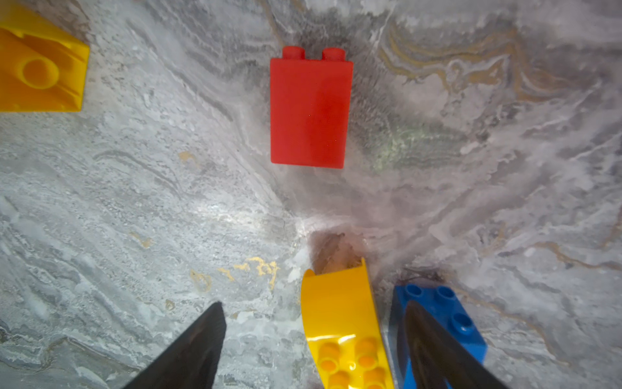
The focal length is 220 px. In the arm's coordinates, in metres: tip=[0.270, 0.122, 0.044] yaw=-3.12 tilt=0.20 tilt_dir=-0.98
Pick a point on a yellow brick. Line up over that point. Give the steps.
Yellow brick: pixel (339, 313)
Going straight down, the gripper lands at: (310, 313)
Error right in the image ≈ 0.012 m
Error up in the image ≈ 0.003 m
Image right, in the arm's axes = (cos(yaw), sin(yaw)) = (cos(-3.12), sin(-3.12)) = (-1.000, -0.022)
Image up, in the arm's axes = (-sin(yaw), cos(yaw)) = (0.022, -1.000)
Move = error right × image right + error up × image up = 0.012 × (-1.000, -0.022) + 0.003 × (0.022, -1.000) = (-0.012, -0.003) m
New position = tip + move = (0.270, 0.122) + (-0.012, -0.003) = (0.258, 0.119) m
Length of the move = √((-0.012)² + (-0.003)²) = 0.012 m
Lined up already (within 0.02 m)? 0.012 < 0.02, so yes
